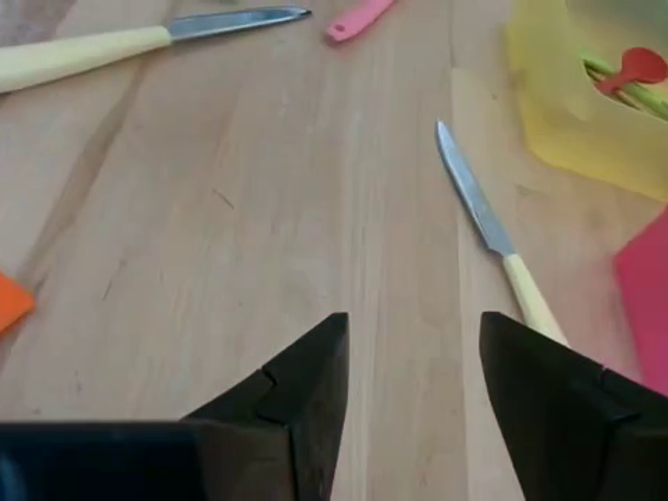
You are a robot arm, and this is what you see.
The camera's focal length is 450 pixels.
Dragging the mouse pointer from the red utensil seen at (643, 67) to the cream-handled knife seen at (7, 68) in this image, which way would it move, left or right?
left
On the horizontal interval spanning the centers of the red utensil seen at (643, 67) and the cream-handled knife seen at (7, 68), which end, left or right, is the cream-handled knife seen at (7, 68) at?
left
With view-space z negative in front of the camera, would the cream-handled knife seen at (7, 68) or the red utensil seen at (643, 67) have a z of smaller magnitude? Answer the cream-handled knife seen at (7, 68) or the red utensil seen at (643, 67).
the cream-handled knife
